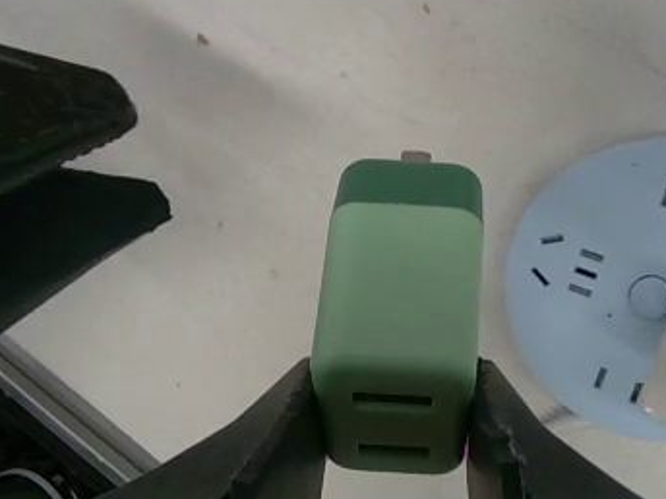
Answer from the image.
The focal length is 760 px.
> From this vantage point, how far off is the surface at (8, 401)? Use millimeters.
462 millimeters.
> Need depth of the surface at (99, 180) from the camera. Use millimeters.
259 millimeters.
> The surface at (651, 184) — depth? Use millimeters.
229 millimeters.
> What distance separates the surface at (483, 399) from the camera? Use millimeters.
120 millimeters.
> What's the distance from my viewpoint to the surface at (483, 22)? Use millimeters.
278 millimeters.
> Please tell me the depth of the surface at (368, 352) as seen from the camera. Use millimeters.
118 millimeters.
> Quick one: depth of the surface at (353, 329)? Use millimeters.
120 millimeters.
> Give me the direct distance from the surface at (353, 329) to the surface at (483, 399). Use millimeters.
24 millimeters.
